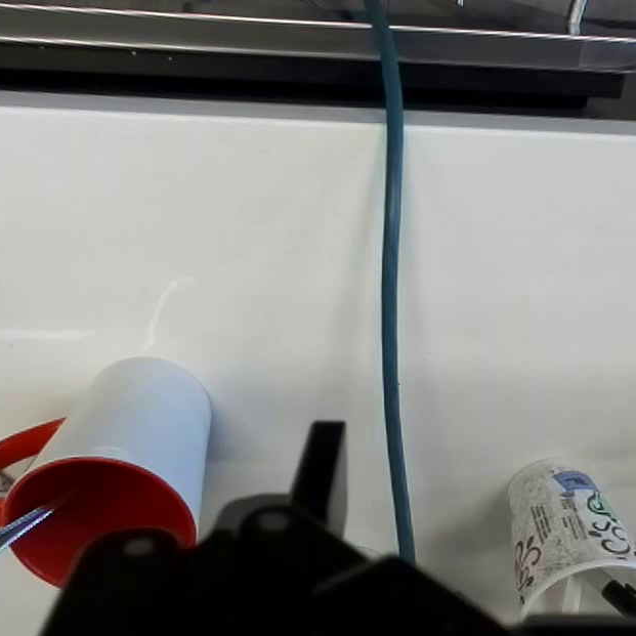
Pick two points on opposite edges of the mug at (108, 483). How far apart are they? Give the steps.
True size ≈ 12.2 cm
Edge pixels: (13, 549), (210, 414)
Apparent size = √((210 − 13)² + (549 − 414)²) = 239 px
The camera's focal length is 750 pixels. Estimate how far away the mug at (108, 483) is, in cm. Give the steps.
Distance = focal length × true size ÷ apparent size = 750 × 12.2 ÷ 239 = 38.3 cm
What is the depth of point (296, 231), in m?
0.413
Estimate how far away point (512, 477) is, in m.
0.503
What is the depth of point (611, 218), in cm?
42.2
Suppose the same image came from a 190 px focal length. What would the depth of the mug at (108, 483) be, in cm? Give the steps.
Distance = focal length × true size ÷ apparent size = 190 × 12.2 ÷ 239 = 9.7 cm
